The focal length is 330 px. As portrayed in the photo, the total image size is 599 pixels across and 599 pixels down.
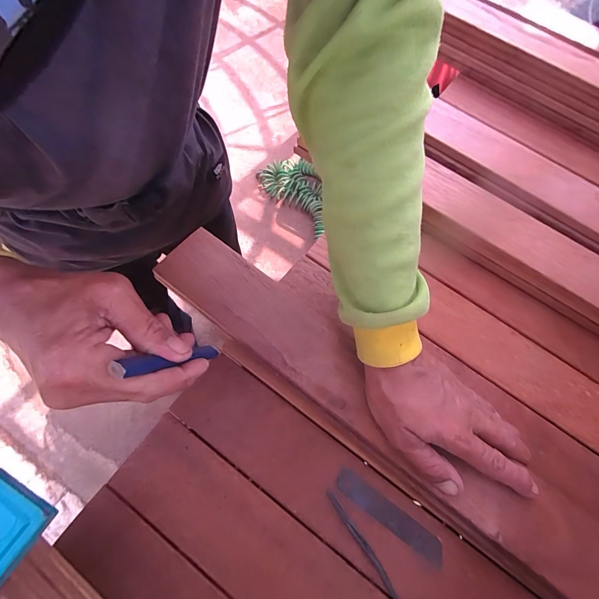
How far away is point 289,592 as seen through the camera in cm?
23.9

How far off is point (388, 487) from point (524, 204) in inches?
12.88

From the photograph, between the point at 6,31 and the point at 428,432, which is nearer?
the point at 6,31

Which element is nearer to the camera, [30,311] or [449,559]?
[30,311]

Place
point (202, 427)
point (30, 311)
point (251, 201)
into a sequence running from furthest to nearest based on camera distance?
point (251, 201) > point (202, 427) > point (30, 311)

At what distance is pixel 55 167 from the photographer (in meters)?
0.256

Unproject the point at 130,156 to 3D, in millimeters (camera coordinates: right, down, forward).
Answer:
(-136, -115, 261)

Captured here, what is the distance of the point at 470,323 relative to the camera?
0.340 m

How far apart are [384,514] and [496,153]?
15.55 inches

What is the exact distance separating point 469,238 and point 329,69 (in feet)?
0.788

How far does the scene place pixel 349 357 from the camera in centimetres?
28.9

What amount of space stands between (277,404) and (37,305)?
19.0 centimetres

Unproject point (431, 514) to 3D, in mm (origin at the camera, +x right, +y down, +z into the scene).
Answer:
(107, 174, 266)

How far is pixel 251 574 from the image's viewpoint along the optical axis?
0.793 ft

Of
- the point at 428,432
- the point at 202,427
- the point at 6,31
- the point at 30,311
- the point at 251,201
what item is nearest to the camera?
the point at 6,31

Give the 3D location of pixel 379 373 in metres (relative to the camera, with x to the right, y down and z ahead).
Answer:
(0.062, 0.058, 0.255)

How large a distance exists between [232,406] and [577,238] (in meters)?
0.396

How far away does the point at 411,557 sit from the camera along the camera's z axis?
254 mm

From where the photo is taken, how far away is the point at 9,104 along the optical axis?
207 millimetres

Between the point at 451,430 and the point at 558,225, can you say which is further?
the point at 558,225

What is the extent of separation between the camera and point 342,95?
196mm

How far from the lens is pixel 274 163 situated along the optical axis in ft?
4.781

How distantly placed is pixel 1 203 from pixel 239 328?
23.7 cm
